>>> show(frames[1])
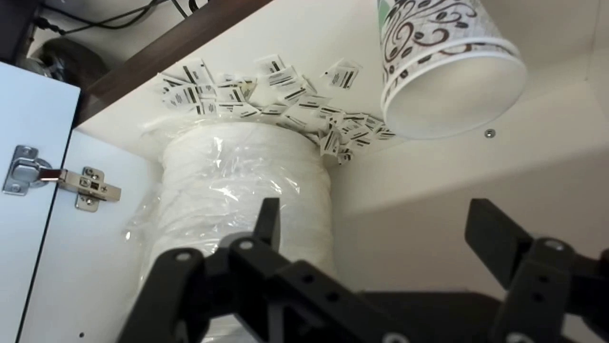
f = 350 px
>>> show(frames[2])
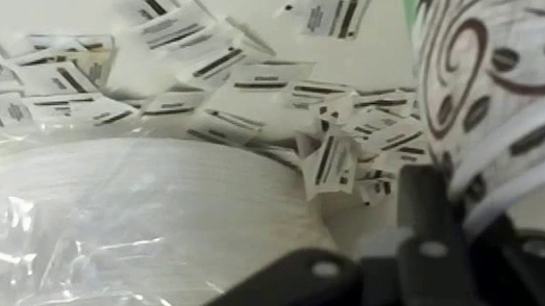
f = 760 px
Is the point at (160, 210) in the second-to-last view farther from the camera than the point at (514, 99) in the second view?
yes
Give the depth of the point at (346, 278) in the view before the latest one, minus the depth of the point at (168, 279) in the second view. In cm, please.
18.9 centimeters
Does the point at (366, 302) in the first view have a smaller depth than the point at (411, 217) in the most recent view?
yes
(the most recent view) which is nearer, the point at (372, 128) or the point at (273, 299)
the point at (273, 299)
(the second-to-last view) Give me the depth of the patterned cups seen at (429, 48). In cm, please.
roughly 20.1 centimeters
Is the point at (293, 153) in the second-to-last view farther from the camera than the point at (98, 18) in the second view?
yes
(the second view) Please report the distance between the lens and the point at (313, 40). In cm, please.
roughly 33.5 centimeters
